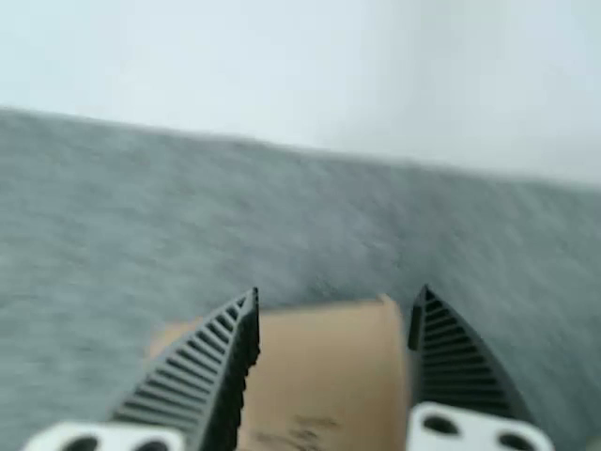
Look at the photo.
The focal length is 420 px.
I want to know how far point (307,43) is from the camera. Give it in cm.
20
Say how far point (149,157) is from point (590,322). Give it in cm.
23
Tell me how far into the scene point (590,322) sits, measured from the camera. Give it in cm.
20
